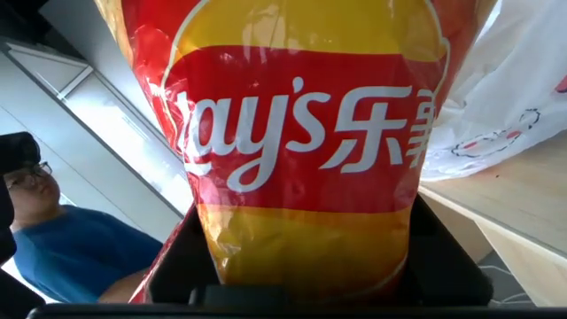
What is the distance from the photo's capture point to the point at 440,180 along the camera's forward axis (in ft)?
1.298

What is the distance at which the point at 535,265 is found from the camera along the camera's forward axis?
0.775 feet

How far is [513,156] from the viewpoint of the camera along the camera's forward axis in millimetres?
341

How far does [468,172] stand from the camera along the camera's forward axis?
364mm
